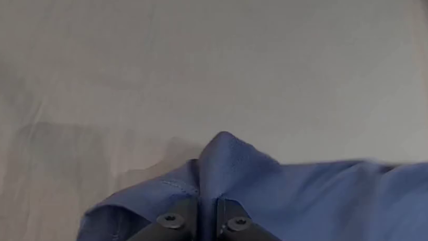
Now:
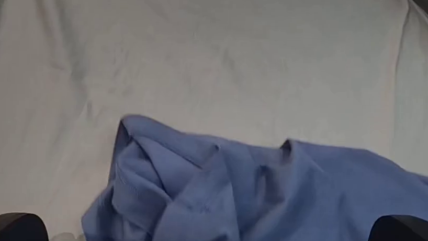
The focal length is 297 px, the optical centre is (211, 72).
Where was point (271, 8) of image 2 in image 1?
[267, 20]
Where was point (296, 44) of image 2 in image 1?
[317, 116]
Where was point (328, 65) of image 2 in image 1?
[365, 152]
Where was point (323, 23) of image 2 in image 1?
[345, 40]
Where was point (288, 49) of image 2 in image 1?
[306, 139]
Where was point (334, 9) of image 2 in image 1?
[349, 2]
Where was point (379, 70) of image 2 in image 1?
[417, 125]
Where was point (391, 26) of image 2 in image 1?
[408, 19]
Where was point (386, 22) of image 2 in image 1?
[402, 12]
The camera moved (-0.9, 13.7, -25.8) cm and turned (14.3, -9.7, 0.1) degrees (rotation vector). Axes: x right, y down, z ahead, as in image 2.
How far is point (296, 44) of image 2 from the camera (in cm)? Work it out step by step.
Match in image 1: (317, 116)
Lens distortion: too large to triangulate
Estimated depth ≈ 46.1 cm
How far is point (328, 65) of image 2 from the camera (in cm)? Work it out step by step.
Match in image 1: (365, 152)
Lens distortion: too large to triangulate
Estimated depth ≈ 44.6 cm
